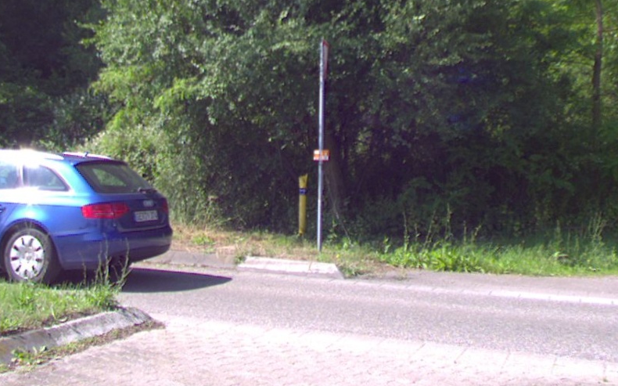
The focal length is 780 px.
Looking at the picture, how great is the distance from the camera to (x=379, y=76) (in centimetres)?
1229

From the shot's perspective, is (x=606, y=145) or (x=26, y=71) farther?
(x=26, y=71)

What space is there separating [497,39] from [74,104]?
1295 cm

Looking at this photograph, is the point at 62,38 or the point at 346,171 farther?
the point at 62,38

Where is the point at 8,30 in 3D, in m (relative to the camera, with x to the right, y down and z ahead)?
(-11.22, -5.89, 27.85)

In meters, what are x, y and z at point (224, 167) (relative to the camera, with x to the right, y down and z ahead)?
(-1.67, -0.50, 15.26)

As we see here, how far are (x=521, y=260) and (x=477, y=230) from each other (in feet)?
12.8

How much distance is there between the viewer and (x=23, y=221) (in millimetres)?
7835

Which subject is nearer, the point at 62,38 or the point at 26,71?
the point at 26,71

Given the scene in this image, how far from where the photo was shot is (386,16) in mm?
12901

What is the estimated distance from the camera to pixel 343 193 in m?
14.1

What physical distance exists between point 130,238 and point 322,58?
4545 millimetres

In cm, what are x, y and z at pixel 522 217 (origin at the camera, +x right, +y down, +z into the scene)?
(385, 41, 1487)

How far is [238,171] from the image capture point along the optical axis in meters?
15.1

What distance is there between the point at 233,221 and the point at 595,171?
31.7 feet

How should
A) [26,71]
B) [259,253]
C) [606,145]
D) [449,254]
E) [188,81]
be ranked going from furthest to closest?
[26,71]
[606,145]
[188,81]
[449,254]
[259,253]

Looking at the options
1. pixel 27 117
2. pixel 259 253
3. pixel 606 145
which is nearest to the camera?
pixel 259 253

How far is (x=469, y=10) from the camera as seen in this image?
11.3 metres

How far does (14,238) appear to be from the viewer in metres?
7.84

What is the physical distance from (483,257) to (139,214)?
5166 mm

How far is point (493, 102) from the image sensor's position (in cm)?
1242

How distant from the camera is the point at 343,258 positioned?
10.7 metres

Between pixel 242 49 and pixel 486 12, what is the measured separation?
12.2ft
